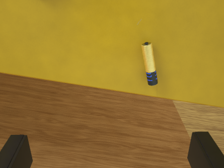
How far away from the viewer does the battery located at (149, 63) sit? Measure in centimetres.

22.1 cm

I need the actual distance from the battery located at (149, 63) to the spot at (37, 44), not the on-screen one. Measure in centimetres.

11.4 cm

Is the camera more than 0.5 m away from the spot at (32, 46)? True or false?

false

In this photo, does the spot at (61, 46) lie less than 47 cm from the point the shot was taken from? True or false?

true

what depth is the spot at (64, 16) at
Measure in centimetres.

21.3 cm

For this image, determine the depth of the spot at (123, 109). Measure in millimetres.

759 mm

